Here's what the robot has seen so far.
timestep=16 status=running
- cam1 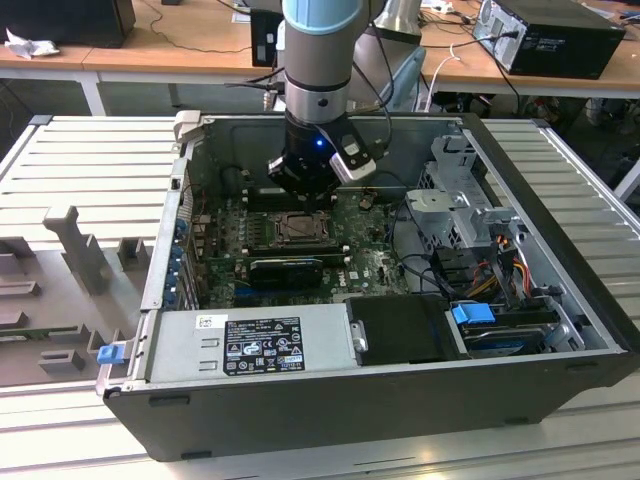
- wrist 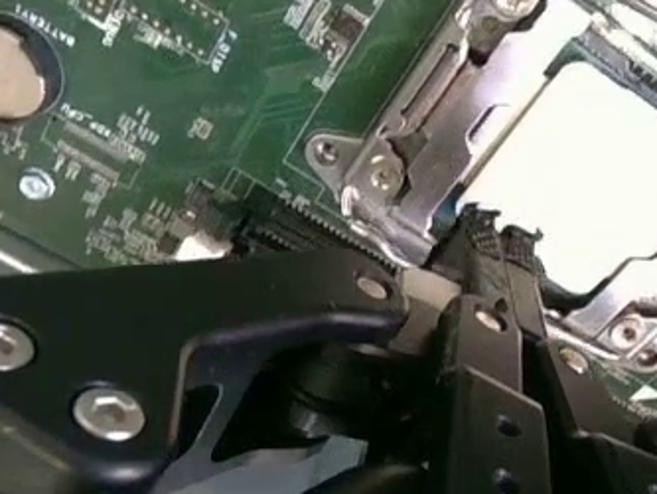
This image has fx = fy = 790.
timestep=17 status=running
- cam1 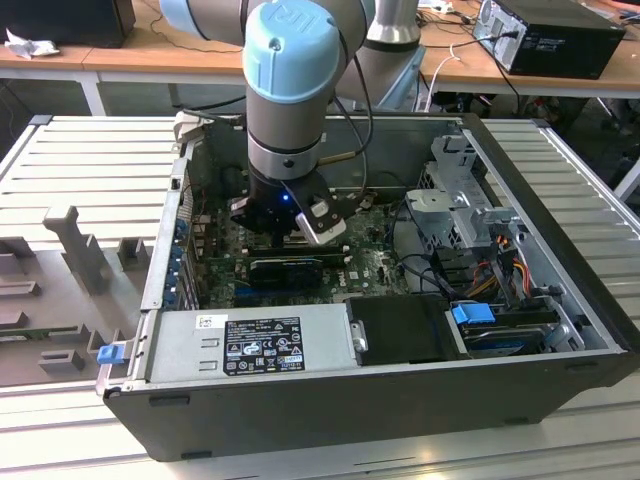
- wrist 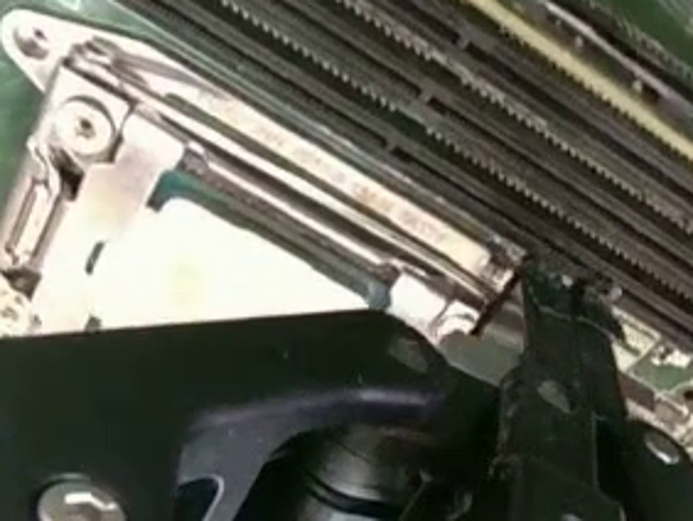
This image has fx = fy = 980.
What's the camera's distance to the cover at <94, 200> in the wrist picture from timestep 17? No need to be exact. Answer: Somewhere near 0.17 meters.
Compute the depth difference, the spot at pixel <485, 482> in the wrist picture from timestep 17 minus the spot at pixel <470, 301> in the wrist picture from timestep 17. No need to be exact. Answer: -0.07 meters.
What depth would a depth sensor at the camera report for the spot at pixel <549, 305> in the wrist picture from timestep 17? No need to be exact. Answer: 0.15 meters.
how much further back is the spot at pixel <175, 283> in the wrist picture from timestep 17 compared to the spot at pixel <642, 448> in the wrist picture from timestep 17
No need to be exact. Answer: The gap is 0.06 meters.
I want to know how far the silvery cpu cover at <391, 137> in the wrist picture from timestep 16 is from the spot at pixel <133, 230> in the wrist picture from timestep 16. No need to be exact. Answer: They're about 0.07 meters apart.
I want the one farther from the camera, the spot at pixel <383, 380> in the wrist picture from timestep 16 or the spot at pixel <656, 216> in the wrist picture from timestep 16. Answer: It's the spot at pixel <656, 216> in the wrist picture from timestep 16.
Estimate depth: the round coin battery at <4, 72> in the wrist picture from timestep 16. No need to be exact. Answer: The depth is 0.17 meters.
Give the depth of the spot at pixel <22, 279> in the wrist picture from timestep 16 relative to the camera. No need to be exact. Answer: It's about 0.08 meters away.
